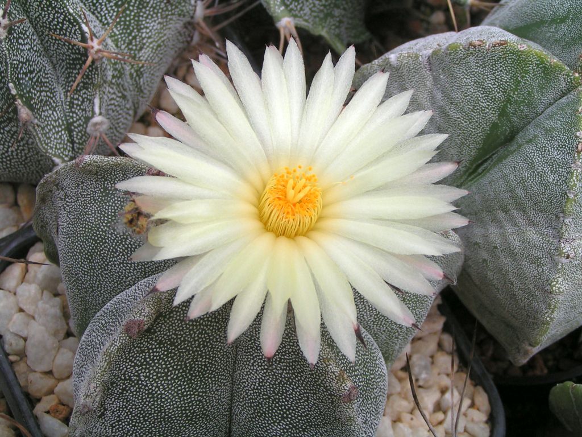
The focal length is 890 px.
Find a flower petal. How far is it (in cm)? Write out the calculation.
Position in the image: (389, 236)
Opposite edges: (316, 223), (458, 248)
Size in the image = √((458 - 316)² + (248 - 223)²) = 144 px
Real size ≈ 2.5 cm
Distance = focal length × real size / size in the image = 890 × 2.5 / 144 = 15.5 cm
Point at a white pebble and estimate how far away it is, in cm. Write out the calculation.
Position in the image: (40, 347)
Opposite edges: (34, 320), (44, 371)
Size in the image = √((44 - 34)² + (371 - 320)²) = 52 px
Real size ≈ 1.2 cm
Distance = focal length × real size / size in the image = 890 × 1.2 / 52 = 20.5 cm
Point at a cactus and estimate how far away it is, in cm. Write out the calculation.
Position in the image: (203, 337)
Opposite edges: (75, 366), (453, 165)
Size in the image = √((453 - 75)² + (366 - 165)²) = 428 px
Real size ≈ 8.0 cm
Distance = focal length × real size / size in the image = 890 × 8.0 / 428 = 16.6 cm
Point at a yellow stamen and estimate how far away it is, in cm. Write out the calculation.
Position in the image: (290, 202)
Opposite edges: (277, 235), (308, 167)
Size in the image = √((308 - 277)² + (235 - 167)²) = 75 px
Real size ≈ 1.3 cm
Distance = focal length × real size / size in the image = 890 × 1.3 / 75 = 15.4 cm
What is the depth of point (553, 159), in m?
0.188
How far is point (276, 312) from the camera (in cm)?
14.7
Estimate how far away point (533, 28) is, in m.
0.209
